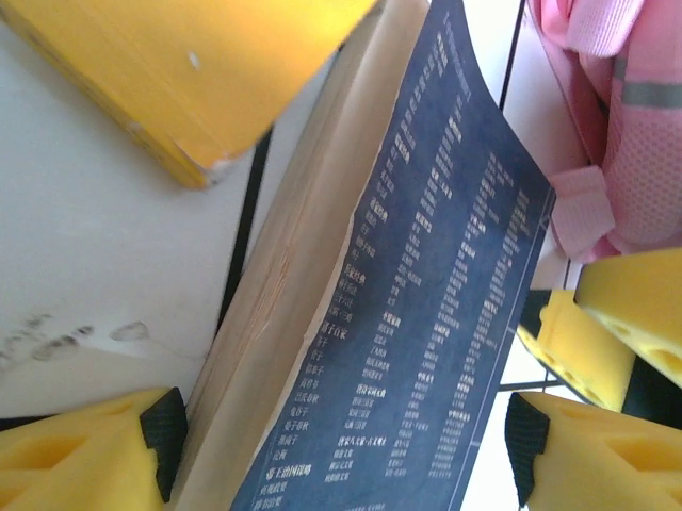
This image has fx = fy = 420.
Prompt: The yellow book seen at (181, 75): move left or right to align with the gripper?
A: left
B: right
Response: B

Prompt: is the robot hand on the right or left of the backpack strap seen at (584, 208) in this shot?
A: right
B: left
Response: B

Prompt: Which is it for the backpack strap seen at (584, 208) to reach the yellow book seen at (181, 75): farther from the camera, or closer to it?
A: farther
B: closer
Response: B

